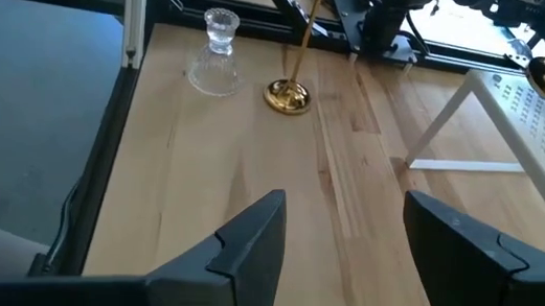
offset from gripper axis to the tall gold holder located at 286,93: 5.5 cm left and 3.9 cm down.
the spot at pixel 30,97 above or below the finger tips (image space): Above.
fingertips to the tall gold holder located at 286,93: 36.1 cm.
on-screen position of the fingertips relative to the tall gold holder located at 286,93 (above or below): Below.
